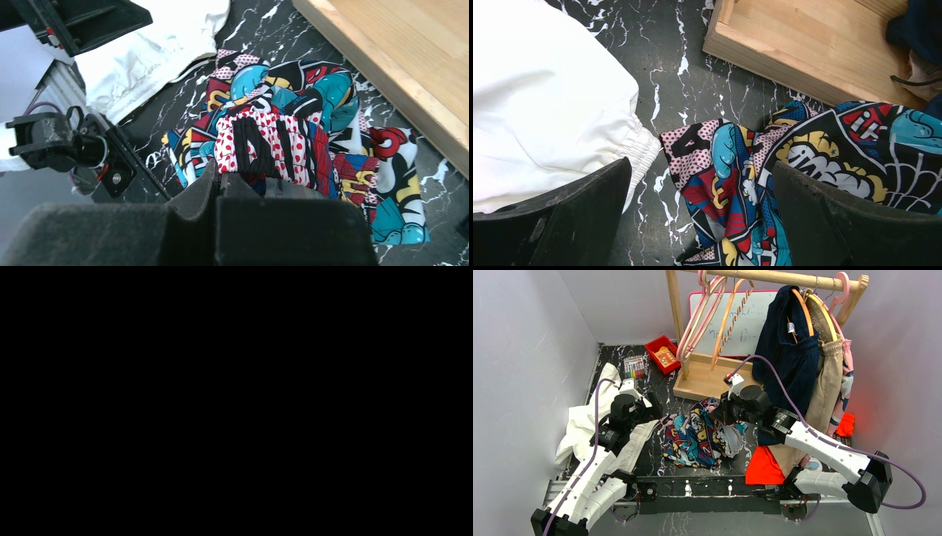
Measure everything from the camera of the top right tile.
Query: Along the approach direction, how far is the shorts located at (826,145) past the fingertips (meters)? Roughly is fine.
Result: ~0.08 m
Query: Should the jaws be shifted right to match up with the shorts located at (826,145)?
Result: yes
